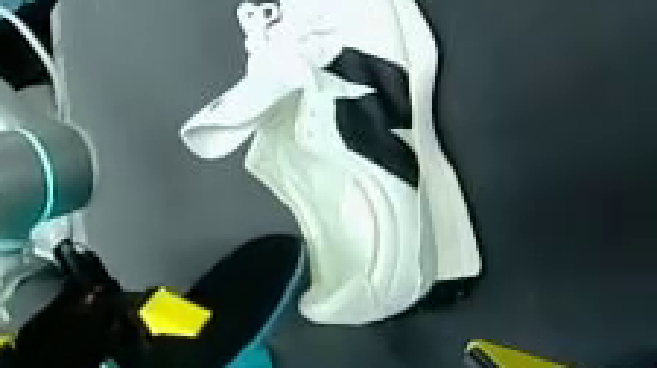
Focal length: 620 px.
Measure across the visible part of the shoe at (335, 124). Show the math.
Real size ≈ 24.1 cm
Edge pixels: (251, 4), (444, 279)
Size in pixels = √((444 - 251)² + (279 - 4)²) = 336 px
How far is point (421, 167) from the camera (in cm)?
40.0
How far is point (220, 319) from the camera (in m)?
0.366
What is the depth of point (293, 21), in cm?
43.8
